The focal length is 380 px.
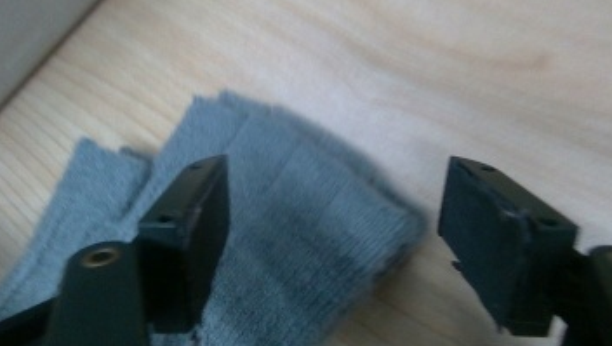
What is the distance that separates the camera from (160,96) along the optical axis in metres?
0.168

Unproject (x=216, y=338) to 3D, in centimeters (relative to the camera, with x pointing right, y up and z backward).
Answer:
(-2.2, -4.0, -9.1)

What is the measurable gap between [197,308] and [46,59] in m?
0.184

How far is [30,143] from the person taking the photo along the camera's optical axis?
173 millimetres

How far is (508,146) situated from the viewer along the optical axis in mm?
130

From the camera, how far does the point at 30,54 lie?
0.592ft

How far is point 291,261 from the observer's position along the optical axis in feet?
0.308

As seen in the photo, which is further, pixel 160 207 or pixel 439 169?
pixel 439 169

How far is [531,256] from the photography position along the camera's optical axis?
0.223 ft

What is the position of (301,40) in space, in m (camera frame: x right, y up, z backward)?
(-0.002, 0.058, -0.164)

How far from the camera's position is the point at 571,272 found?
0.224 ft

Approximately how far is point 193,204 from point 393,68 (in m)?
0.106

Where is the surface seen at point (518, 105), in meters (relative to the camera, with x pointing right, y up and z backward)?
(0.076, 0.024, -0.135)

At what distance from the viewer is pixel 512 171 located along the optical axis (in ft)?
0.417

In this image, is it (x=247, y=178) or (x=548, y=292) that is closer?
(x=548, y=292)

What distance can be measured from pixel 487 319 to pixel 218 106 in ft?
0.354

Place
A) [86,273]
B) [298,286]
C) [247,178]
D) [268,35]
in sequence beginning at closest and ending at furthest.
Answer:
1. [86,273]
2. [298,286]
3. [247,178]
4. [268,35]

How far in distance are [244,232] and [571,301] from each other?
0.234ft

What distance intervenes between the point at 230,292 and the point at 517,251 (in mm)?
64

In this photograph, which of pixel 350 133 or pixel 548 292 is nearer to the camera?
pixel 548 292

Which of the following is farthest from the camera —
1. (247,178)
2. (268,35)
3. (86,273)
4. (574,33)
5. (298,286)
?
(268,35)

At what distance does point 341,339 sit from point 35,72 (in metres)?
0.196

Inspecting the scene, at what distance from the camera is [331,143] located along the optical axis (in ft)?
0.469
